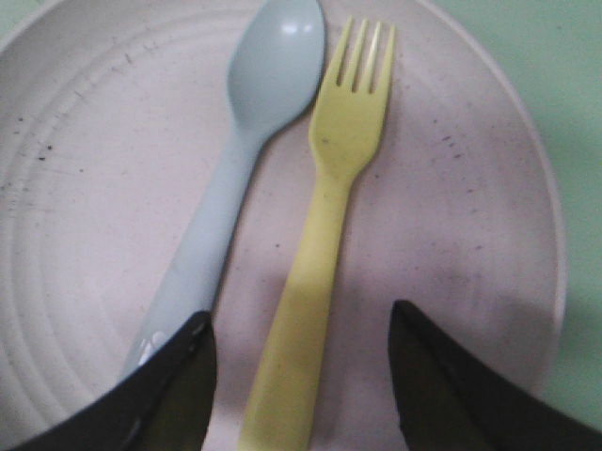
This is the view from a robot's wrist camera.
Which way should the plate near x=95, y=188 slide to reach the nearer side edge of the photo, right or left?
left
Because of the plate near x=95, y=188, which side of the frame is the safe lane, right or left?
right
